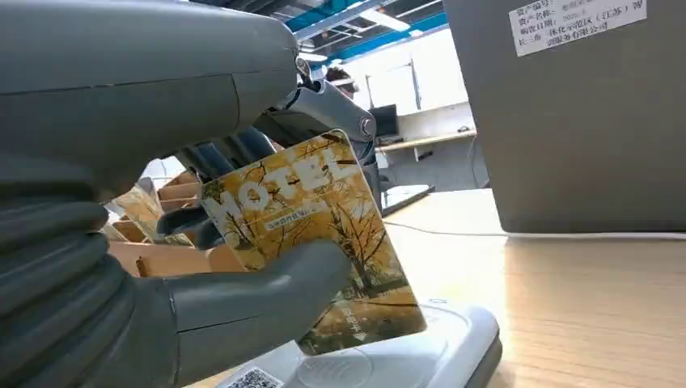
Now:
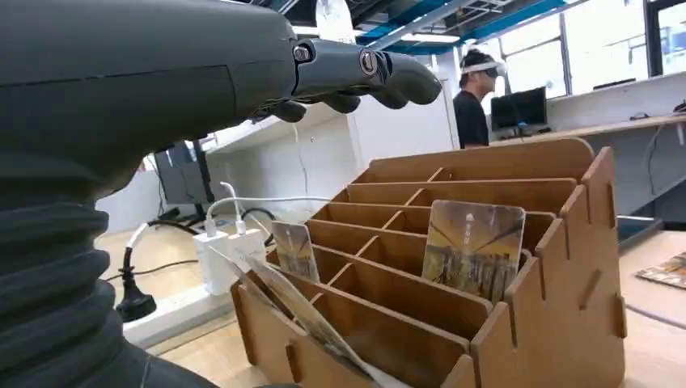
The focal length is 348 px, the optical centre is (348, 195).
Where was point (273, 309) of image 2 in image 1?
[124, 240]
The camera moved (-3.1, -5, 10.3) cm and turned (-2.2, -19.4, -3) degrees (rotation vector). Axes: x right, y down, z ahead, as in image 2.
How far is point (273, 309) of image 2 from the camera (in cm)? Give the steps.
Same point in image 1: (124, 240)
Lens distortion: small
Corrected for the turn = (124, 240) rotated by (2.2, 19.4, 3) degrees = (264, 214)
Parallax in y = 214 - 309 = -95 px
Pixels from centre = 214 - 195 = 19 px
Depth = (focal length * move down - pixels from centre * move ahead) / parallax = (348 * (-5) - 19 * 10.3) / (-95) = (-1740 - 195.7) / (-95) = -1935.7 / (-95) = 20.4 cm
